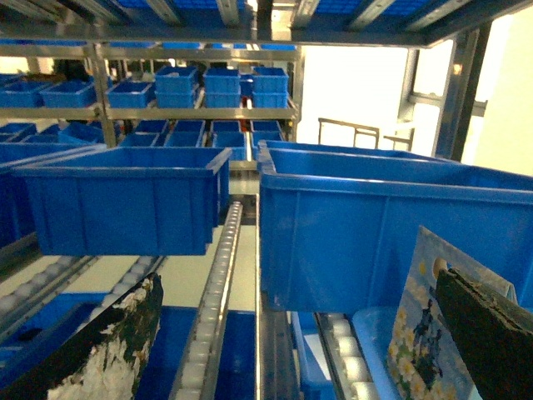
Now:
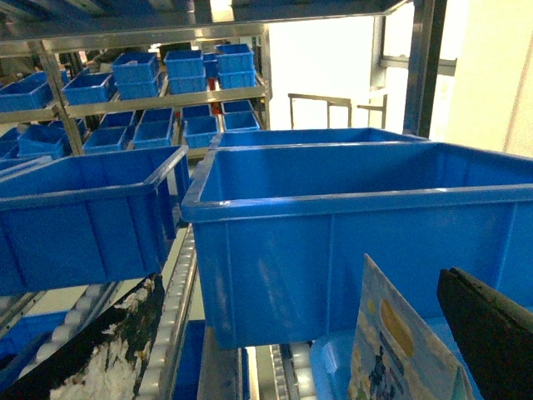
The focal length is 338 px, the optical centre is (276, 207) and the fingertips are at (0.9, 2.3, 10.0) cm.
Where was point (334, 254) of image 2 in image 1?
[384, 233]
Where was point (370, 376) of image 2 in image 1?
[415, 329]
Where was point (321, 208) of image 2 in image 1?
[380, 190]
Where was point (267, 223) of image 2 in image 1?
[332, 198]
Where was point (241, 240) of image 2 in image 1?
[307, 209]
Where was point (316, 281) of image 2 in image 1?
[364, 258]
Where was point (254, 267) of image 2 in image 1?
[314, 237]
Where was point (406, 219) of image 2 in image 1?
[449, 210]
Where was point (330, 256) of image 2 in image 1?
[380, 234]
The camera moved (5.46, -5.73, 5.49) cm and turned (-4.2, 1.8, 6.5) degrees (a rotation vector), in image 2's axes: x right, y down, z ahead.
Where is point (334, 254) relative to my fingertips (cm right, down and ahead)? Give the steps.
Match in image 1: (384, 233)
Lens distortion: small
Corrected for the turn = (384, 233) rotated by (4.2, -1.8, -6.5) degrees = (373, 196)
Parallax in y = 196 − 254 = -58 px
Pixels from centre = 196 − 207 = -11 px
Depth = (focal length × move down − pixels from centre × move ahead) ÷ parallax = (338 × (-5.73) − (-11) × 5.49) ÷ (-58) = (-1936.74 − (-60.39)) ÷ (-58) = -1876.35 ÷ (-58) = 32.4 cm
Right of the camera = (x − centre x) × depth ÷ focal length = (334 − 276) × 32.4 ÷ 338 = 5.6 cm
Down from the camera = (y − centre y) × depth ÷ focal length = (254 − 207) × 32.4 ÷ 338 = 4.5 cm
Offset = (right, down, depth) − fingertips = (5.6, 4.5, 32.4) − (0.9, 2.3, 10.0) = (4.7, 2.2, 22.4) cm
Between the fingers? no
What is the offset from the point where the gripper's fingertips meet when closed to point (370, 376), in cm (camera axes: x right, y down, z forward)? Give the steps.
Match in image 1: (415, 329)
Lens distortion: small
Corrected for the turn = (415, 329) rotated by (4.2, -1.8, -6.5) degrees = (411, 285)
Parallax in y = 285 − 376 = -91 px
Pixels from centre = 285 − 207 = 78 px
Depth = (focal length × move down − pixels from centre × move ahead) ÷ parallax = (338 × (-5.73) − 78 × 5.49) ÷ (-91) = (-1936.74 − 428.22) ÷ (-91) = -2364.96 ÷ (-91) = 26.0 cm
Right of the camera ≈ 7.3 cm
Down from the camera ≈ 13.2 cm
Offset = (right, down, depth) − fingertips = (7.3, 13.2, 26.0) − (0.9, 2.3, 10.0) = (6.4, 10.9, 16.0) cm
Between the fingers? no
